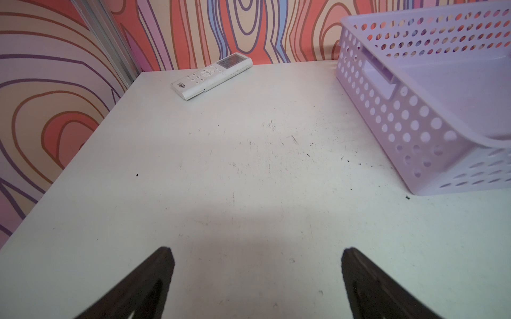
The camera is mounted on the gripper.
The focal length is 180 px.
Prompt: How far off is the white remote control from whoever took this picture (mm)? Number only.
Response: 334

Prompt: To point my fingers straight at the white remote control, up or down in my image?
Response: up

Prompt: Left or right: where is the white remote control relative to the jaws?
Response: left

